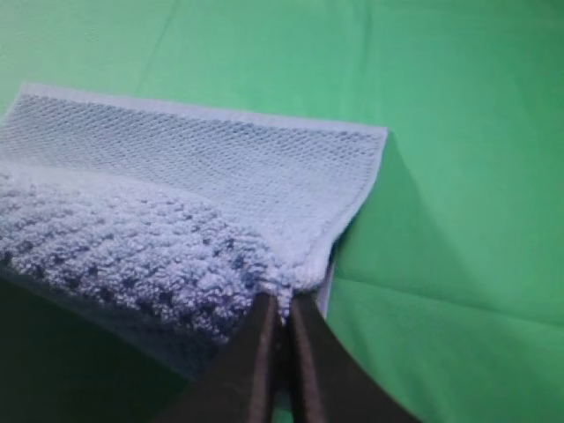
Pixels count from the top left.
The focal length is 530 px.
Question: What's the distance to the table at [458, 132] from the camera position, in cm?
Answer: 51.4 centimeters.

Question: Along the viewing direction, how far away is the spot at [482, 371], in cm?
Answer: Close to 41.0 centimeters.

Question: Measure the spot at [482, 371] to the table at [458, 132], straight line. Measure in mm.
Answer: Roughly 226 millimeters in a straight line.

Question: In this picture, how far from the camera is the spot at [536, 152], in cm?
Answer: It's 49.5 centimeters away.

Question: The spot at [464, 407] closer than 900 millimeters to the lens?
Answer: Yes

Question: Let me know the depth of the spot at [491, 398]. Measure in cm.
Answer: The spot at [491, 398] sits about 40.0 centimeters away.

